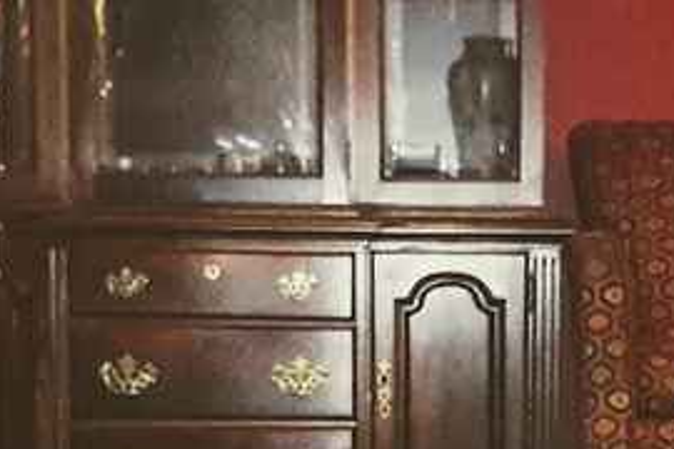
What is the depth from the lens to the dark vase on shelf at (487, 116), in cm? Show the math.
Opposite edges: (483, 34), (482, 180)
Real span across the line of sight ≈ 27.0 cm
Span in the image = sqrt((483 - 482)^2 + (180 - 34)^2) = 146 px
Focal length ≈ 2170 px
Distance = focal length * real span / span in the image = 2170 * 27.0 / 146 = 401.3 cm
